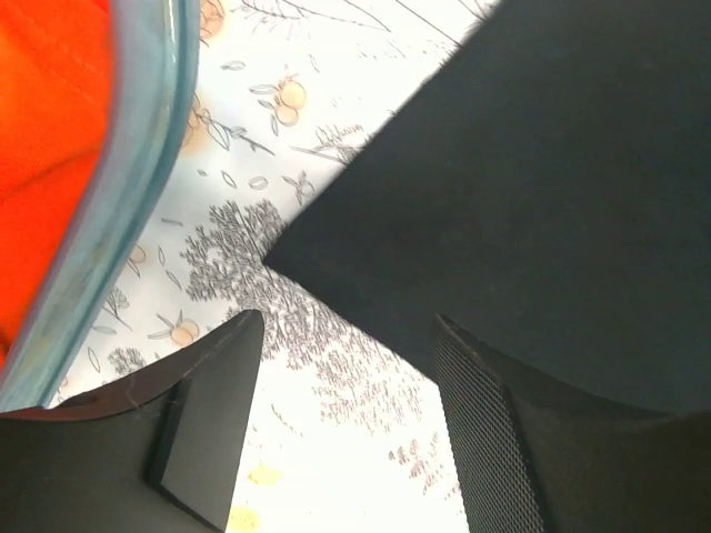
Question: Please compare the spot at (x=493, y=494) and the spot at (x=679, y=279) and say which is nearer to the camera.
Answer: spot at (x=493, y=494)

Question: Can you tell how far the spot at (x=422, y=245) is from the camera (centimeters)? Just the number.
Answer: 18.7

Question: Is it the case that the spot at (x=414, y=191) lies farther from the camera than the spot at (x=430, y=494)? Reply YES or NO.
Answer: NO.

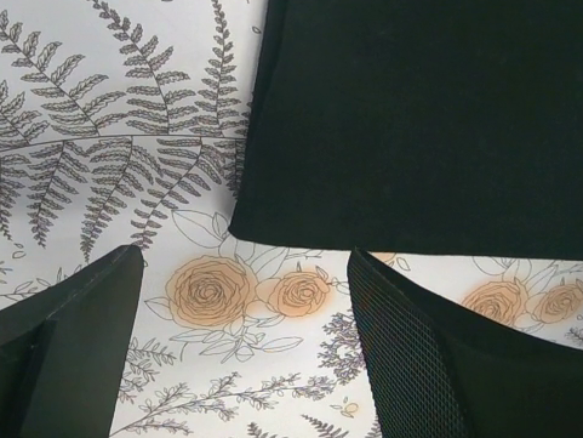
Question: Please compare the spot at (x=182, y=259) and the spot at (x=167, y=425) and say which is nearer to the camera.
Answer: spot at (x=182, y=259)

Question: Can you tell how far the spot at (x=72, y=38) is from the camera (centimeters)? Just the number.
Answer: 14.6

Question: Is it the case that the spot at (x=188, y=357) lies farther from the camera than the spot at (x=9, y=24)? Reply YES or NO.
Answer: YES.

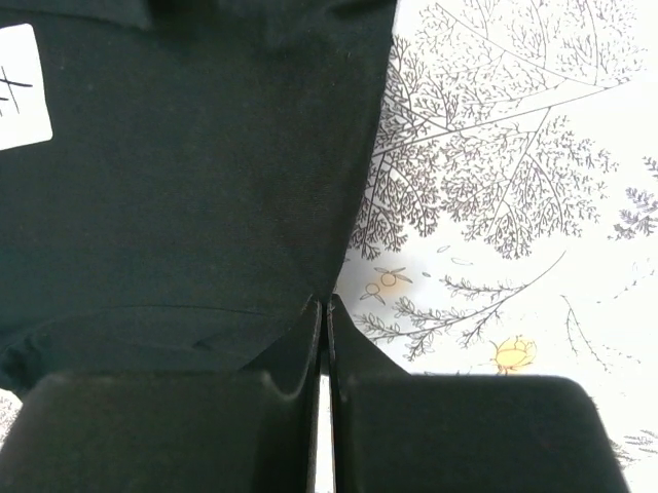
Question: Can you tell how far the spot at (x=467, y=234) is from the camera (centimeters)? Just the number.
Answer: 16.7

